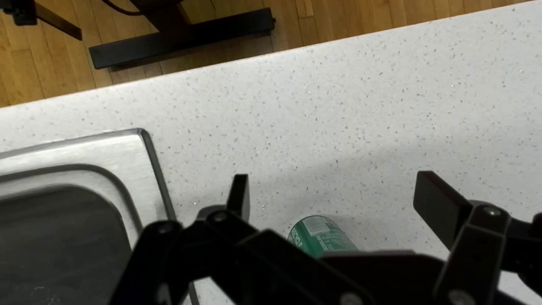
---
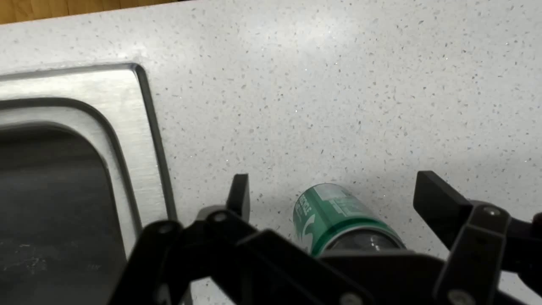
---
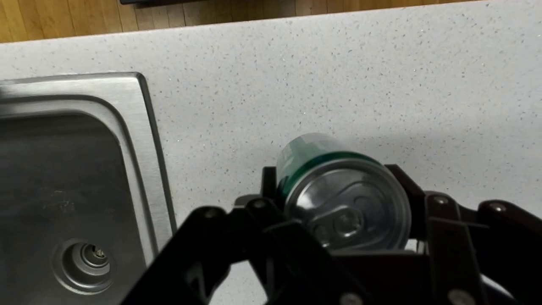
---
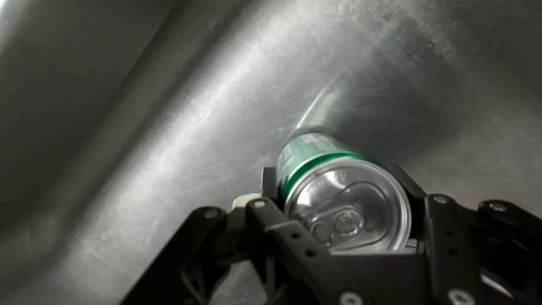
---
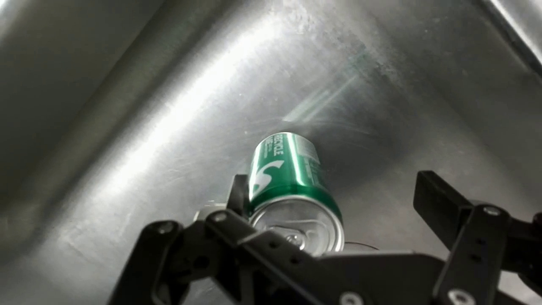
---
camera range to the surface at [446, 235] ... 5.2 inches
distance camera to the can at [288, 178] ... 6.1 inches
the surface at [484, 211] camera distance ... 4.6 inches
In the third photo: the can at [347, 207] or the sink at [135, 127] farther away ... the sink
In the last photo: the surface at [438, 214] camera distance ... 5.5 inches
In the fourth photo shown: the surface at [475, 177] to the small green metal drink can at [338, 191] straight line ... 5.2 inches
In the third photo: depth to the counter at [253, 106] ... 13.8 inches
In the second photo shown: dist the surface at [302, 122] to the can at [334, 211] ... 3.3 inches
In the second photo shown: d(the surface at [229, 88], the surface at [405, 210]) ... 7.2 inches
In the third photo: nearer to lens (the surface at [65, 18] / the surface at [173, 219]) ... the surface at [173, 219]
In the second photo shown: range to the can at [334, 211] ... 7.8 inches
